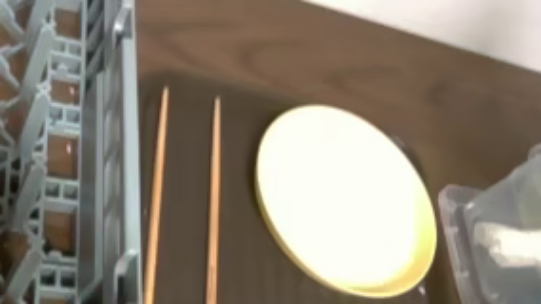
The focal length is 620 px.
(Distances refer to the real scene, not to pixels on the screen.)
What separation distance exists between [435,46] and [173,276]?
1.586 ft

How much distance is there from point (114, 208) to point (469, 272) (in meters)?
0.383

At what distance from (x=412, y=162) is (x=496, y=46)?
0.821ft

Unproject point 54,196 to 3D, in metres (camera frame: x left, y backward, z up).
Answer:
(0.154, -0.421, -0.031)

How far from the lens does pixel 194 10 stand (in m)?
0.618

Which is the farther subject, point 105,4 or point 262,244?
point 262,244

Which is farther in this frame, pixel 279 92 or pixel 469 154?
pixel 469 154

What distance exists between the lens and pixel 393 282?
551 mm

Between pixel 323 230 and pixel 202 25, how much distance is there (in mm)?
230

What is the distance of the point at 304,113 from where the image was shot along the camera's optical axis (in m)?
0.588

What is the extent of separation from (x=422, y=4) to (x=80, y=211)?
48.8 centimetres

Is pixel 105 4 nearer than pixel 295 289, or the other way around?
pixel 105 4

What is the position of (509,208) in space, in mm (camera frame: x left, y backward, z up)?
(-215, -620, -54)

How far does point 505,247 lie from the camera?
62.3 cm

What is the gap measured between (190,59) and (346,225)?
0.206m

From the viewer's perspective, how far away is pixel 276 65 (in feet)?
2.088

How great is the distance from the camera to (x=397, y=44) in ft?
2.498

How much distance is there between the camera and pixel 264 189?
527mm

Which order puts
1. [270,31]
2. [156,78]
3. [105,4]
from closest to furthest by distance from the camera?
[105,4], [156,78], [270,31]

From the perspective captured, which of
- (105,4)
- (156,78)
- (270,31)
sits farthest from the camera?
(270,31)

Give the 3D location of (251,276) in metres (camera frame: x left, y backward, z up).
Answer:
(0.016, -0.488, -0.098)

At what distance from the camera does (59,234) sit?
1.347 feet

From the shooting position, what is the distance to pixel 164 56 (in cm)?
56.5
